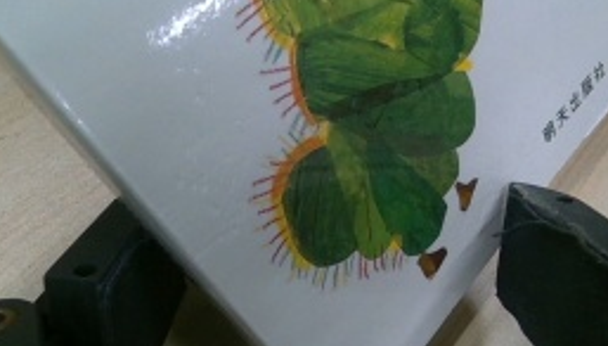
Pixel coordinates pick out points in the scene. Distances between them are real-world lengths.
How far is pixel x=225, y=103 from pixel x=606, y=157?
approximately 11.1 centimeters
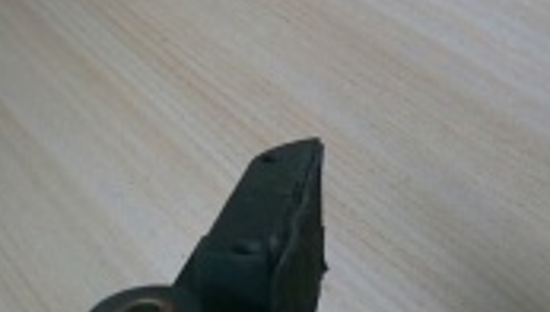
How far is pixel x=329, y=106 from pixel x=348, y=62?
approximately 1.3 centimeters
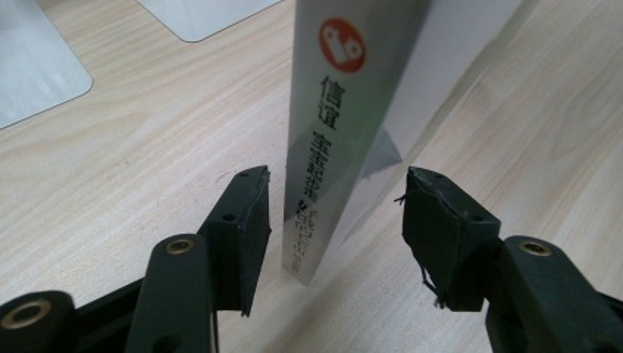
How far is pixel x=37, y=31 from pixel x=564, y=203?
approximately 32.7 centimeters
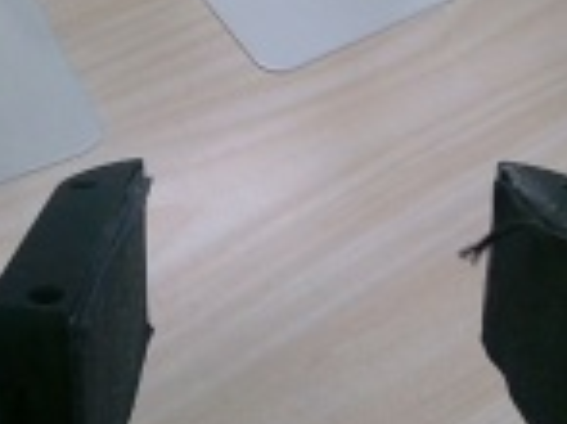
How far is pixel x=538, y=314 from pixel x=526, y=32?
approximately 24.4 centimeters
